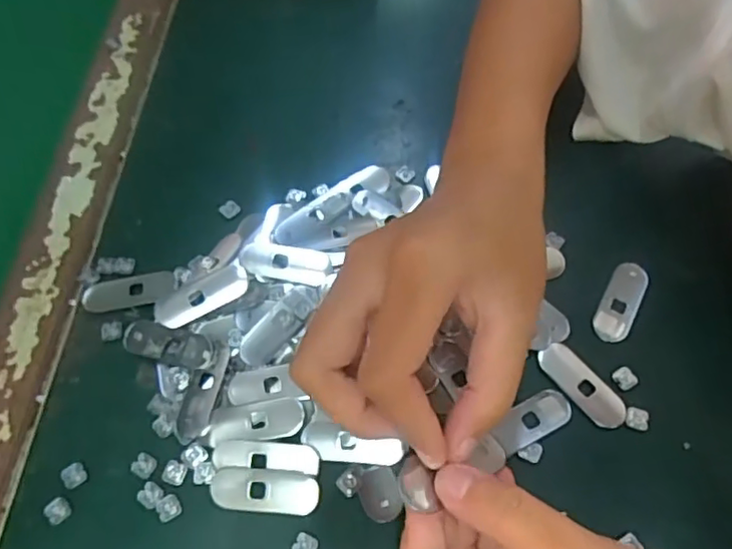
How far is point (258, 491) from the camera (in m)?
0.280
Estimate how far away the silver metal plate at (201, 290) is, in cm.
32.1
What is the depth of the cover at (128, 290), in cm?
32.8
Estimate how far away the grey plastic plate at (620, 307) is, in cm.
32.7
